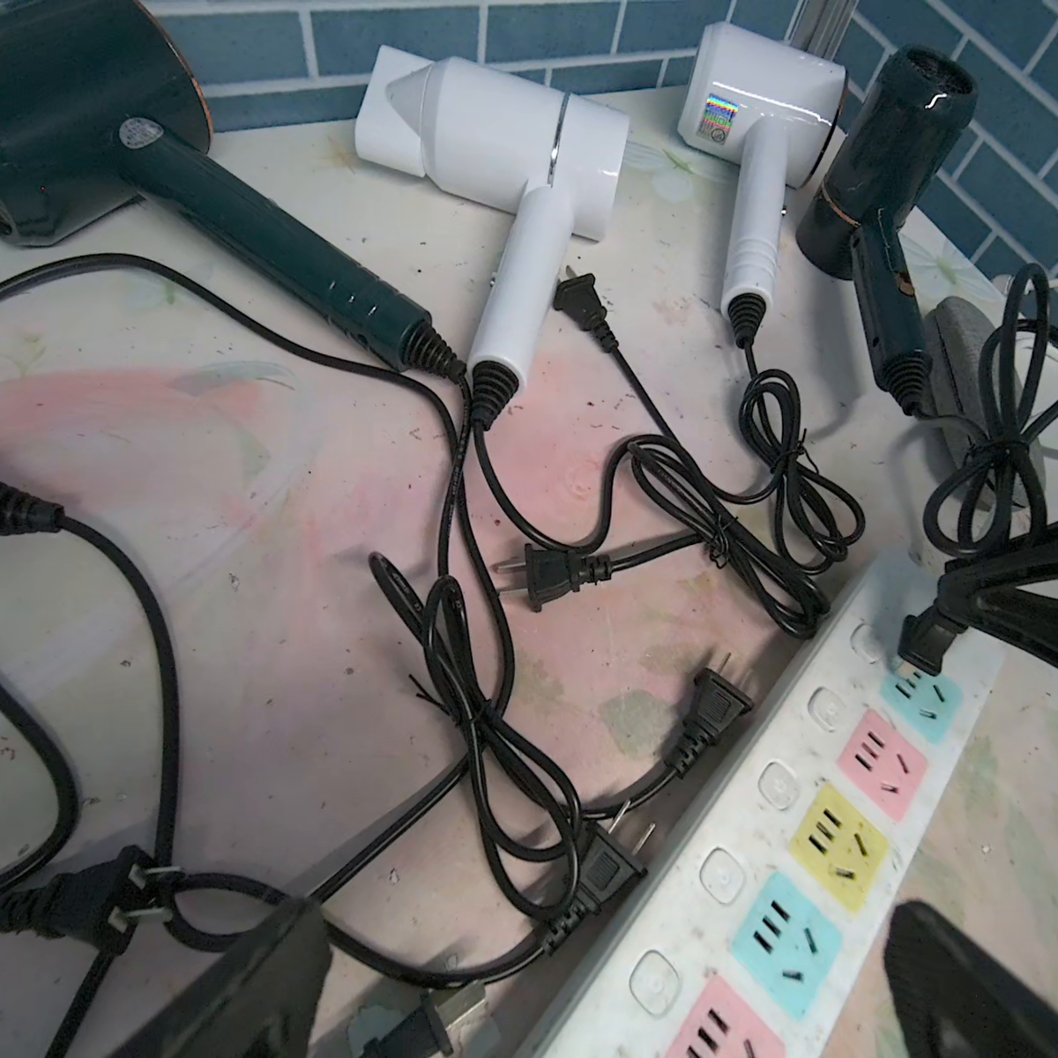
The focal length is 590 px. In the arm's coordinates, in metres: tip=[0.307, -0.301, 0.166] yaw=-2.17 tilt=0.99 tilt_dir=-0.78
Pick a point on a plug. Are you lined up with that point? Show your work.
Plug: at (920, 648)
Where the gripper would land if it went straight down: (508, 911)
Offset right in the image ≈ 0.162 m
Offset up in the image ≈ 0.090 m
Image right, in the arm's axes = (cos(yaw), sin(yaw)) = (cos(-2.17), sin(-2.17)) = (-0.564, -0.826)
Image up, in the arm's axes = (-sin(yaw), cos(yaw)) = (0.826, -0.564)
Move = offset right × image right + offset up × image up = 0.162 × (-0.564, -0.826) + 0.090 × (0.826, -0.564) = (-0.017, -0.185) m
New position = tip + move = (0.307, -0.301) + (-0.017, -0.185) = (0.290, -0.486) m
Distance to move = √((-0.017)² + (-0.185)²) = 0.186 m
Lined up (within 0.02 m)? 0.186 ≥ 0.02, so no
